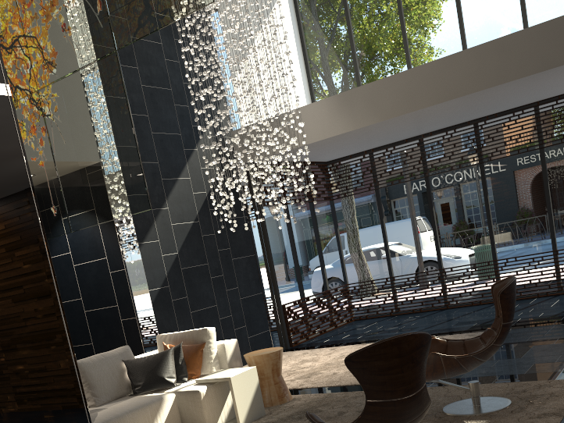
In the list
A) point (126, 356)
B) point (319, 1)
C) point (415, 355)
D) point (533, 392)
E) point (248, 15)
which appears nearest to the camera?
point (415, 355)

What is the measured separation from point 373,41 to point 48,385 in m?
10.9

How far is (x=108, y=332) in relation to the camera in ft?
25.8

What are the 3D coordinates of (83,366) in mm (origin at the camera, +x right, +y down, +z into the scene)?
(-1748, 1336, 5729)

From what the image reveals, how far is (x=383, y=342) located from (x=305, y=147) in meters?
5.51

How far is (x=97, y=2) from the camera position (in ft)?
8.58

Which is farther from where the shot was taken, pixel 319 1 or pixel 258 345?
pixel 319 1

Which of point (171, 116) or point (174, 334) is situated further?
point (171, 116)

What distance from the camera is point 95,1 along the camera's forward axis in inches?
103

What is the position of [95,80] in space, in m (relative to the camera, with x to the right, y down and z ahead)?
(-0.69, -0.47, 2.65)

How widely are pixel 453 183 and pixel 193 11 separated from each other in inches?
360

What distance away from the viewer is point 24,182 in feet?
4.89

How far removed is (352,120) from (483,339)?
189 inches

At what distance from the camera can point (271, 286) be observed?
10.1m

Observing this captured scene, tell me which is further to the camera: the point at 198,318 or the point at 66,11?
the point at 198,318

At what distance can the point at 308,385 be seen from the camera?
6.87 meters

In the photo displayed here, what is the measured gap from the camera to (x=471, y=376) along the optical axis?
5.97m

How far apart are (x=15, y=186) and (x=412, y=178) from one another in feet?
33.7

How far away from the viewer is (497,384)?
215 inches

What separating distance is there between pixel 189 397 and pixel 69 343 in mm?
4350

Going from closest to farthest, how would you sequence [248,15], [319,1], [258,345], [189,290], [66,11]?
[66,11] → [248,15] → [189,290] → [258,345] → [319,1]

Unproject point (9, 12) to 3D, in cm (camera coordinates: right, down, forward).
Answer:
(-108, -77, 286)

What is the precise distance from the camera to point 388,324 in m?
10.6
